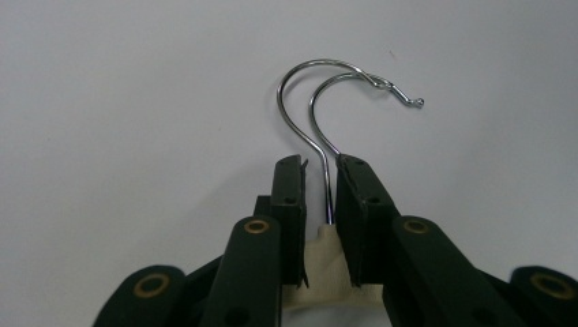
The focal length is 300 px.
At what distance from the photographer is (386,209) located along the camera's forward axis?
7.2 cm

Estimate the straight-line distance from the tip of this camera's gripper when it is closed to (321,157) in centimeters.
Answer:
1.2

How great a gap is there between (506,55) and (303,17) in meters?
0.109

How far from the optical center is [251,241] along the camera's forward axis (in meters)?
0.065

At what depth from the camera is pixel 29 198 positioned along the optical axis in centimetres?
10.5

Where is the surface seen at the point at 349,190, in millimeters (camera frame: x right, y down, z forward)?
(16, 7, 80)

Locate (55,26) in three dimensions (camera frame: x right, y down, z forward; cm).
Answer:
(-11.3, -6.6, 14.1)

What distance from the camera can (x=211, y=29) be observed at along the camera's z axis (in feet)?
0.486

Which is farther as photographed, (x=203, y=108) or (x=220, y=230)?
(x=203, y=108)

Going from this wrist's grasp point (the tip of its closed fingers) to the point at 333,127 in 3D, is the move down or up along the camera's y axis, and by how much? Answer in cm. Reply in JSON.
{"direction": "up", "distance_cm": 2.3}

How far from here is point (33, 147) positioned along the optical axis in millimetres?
113

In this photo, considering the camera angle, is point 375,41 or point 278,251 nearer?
point 278,251

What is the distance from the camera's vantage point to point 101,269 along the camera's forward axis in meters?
0.097

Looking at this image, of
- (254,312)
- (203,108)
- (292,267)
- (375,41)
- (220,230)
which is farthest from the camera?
(375,41)

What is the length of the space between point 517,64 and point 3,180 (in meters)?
0.234

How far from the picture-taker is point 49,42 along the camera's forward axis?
0.137 m

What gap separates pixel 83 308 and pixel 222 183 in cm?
5.8

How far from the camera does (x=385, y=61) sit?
0.147m

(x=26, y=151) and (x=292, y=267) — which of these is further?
(x=26, y=151)

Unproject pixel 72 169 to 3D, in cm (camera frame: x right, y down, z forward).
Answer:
(-8.2, 0.2, 11.1)

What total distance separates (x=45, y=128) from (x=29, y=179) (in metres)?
0.022

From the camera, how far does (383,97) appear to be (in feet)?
0.449

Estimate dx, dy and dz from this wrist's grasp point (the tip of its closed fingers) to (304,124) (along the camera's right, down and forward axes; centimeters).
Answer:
(-0.3, -2.4, 1.4)

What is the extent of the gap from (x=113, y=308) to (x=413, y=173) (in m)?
0.109

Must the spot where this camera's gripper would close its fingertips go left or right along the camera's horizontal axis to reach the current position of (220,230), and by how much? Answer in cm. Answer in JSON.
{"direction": "left", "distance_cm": 3.4}

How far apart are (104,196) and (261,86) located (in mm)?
77

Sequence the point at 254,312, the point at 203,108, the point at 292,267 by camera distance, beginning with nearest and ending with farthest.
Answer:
the point at 254,312 → the point at 292,267 → the point at 203,108
